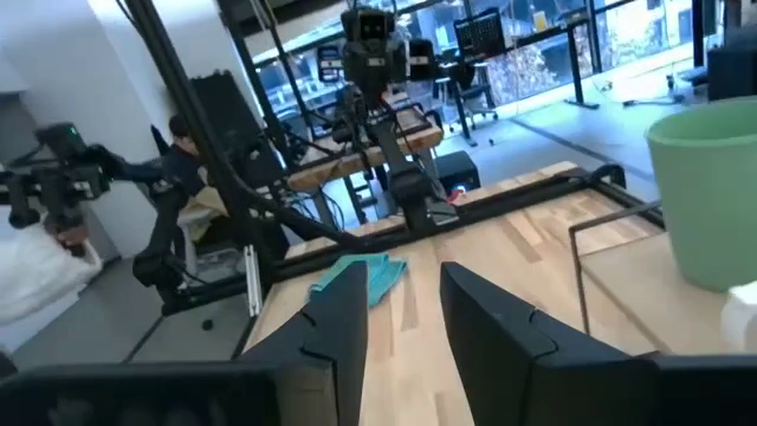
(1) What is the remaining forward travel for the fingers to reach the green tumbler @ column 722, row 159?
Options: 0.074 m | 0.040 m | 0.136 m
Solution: 0.136 m
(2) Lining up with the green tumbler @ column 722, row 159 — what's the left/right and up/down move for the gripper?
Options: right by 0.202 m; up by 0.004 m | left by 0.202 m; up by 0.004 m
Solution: right by 0.202 m; up by 0.004 m
